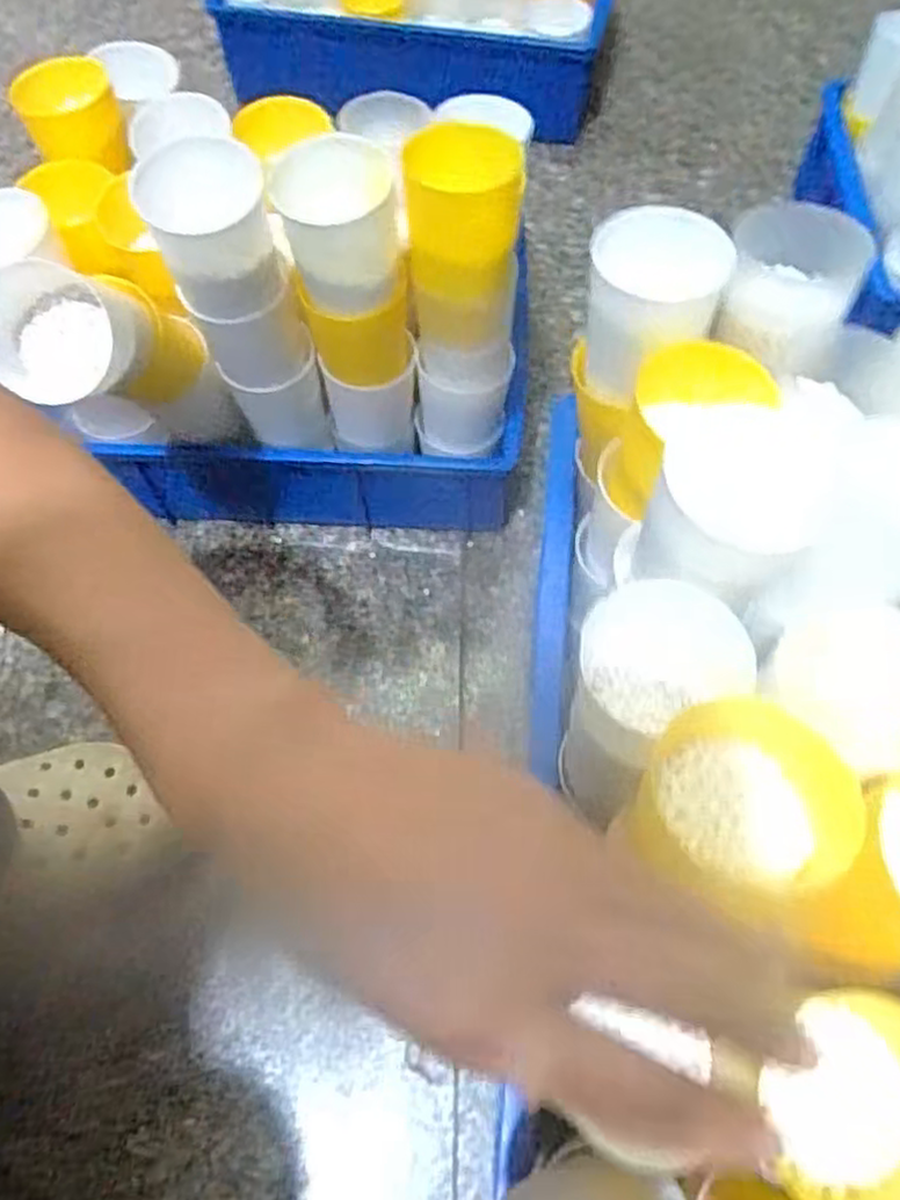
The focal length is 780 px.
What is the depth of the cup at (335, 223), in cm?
42.5
